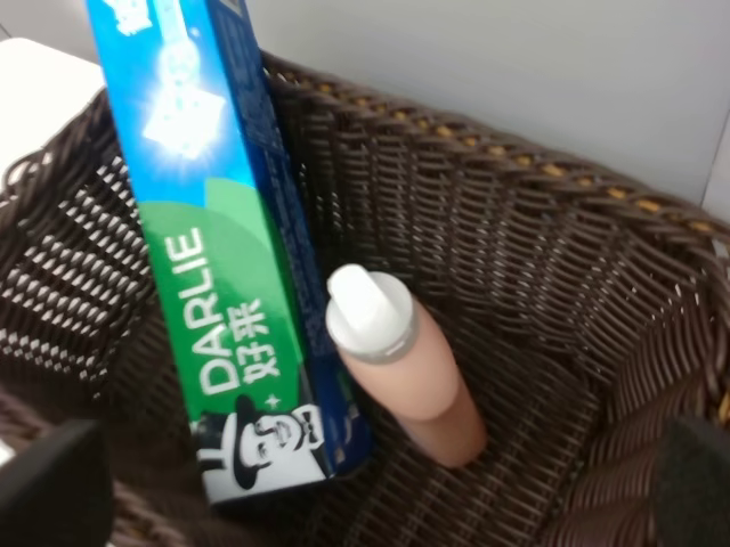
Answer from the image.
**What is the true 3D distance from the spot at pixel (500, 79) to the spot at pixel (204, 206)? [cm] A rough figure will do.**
About 14 cm.

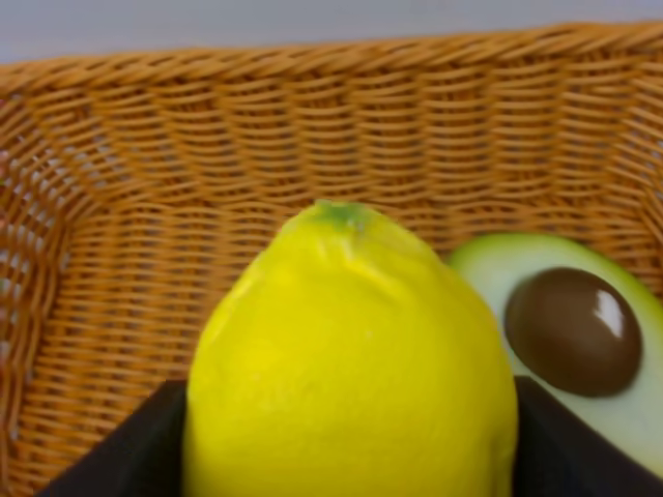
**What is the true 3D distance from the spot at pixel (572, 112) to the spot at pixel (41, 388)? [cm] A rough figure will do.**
About 22 cm.

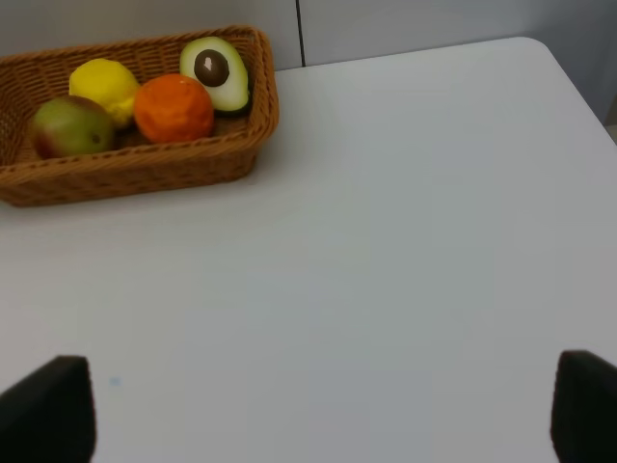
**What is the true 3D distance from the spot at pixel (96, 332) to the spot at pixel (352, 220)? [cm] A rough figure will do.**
About 23 cm.

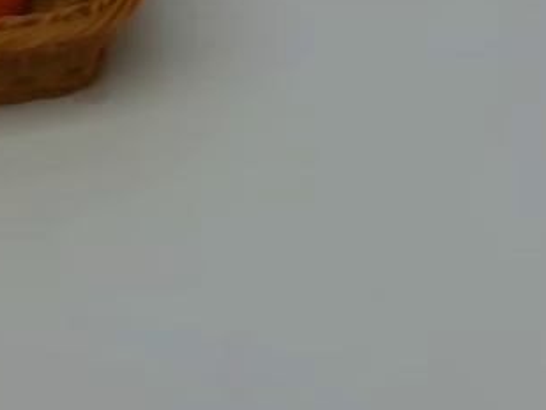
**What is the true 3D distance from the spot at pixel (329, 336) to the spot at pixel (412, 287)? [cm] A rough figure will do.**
About 4 cm.

